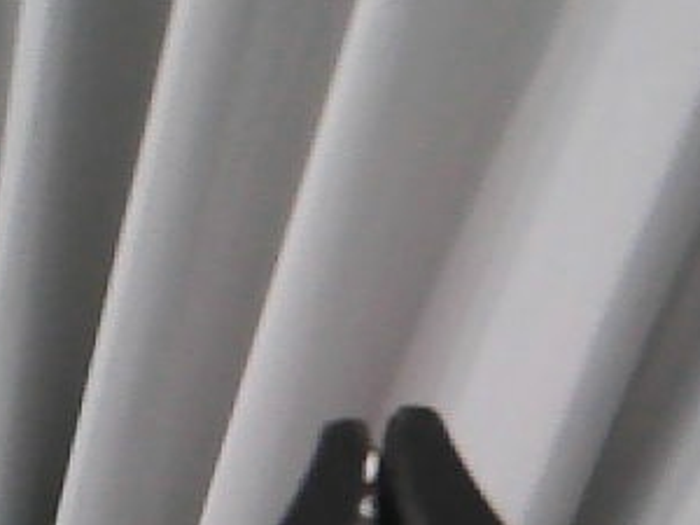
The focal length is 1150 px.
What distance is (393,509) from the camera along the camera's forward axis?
94mm

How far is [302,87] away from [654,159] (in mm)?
180

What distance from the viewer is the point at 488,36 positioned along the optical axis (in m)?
0.493

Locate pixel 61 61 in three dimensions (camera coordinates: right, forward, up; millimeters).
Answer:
(-143, 569, 100)

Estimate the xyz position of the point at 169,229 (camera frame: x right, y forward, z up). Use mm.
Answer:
(-91, 582, 17)

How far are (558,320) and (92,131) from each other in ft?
0.873

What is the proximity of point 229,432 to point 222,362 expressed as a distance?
0.052 meters

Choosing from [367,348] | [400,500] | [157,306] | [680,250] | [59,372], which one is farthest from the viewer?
[59,372]

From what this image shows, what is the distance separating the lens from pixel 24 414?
67.5 centimetres

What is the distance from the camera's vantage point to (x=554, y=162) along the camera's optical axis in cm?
49.4

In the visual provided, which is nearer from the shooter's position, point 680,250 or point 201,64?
point 680,250

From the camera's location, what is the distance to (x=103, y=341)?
61.5cm

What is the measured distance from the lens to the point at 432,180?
525 mm

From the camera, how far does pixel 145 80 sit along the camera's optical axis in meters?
0.601

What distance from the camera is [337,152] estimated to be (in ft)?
1.650

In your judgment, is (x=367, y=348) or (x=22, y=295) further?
(x=22, y=295)

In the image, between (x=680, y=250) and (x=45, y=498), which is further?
(x=45, y=498)

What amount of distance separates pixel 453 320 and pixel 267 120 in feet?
0.437

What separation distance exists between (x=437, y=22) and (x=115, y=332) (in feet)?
0.811

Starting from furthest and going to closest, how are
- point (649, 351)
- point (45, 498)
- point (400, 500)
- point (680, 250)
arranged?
point (45, 498) → point (649, 351) → point (680, 250) → point (400, 500)

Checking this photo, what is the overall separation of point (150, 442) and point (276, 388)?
119mm

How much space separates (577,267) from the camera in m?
0.481

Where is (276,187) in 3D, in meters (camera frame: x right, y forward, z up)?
(-0.037, 0.575, 0.037)
